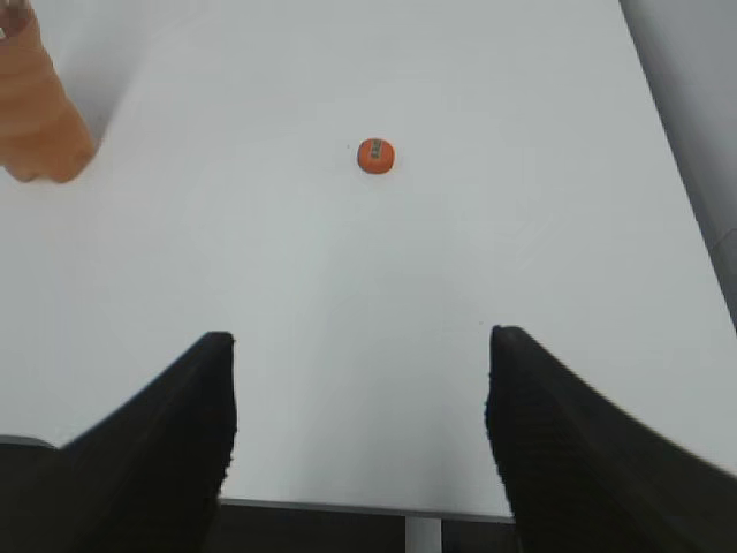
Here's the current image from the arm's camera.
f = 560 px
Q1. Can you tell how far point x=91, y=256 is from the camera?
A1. About 38.1 centimeters

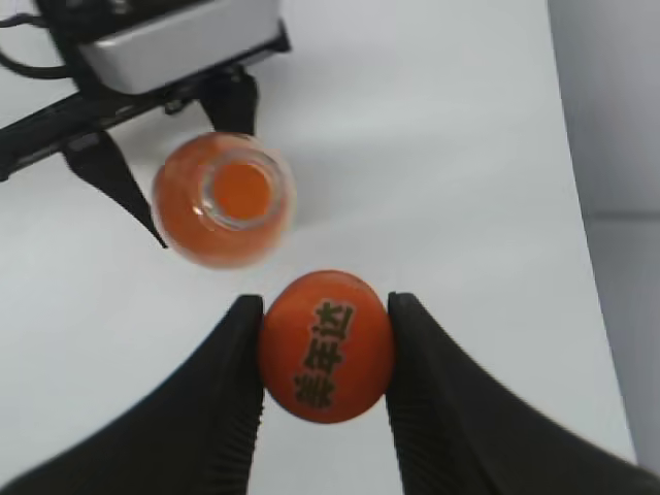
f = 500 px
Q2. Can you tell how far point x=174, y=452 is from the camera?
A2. About 6.4 centimeters

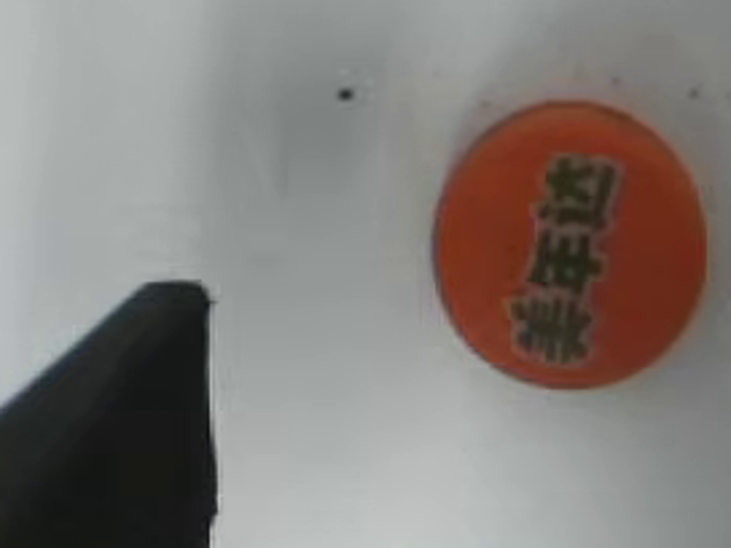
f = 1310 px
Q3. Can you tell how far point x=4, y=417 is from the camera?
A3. About 9.9 centimeters

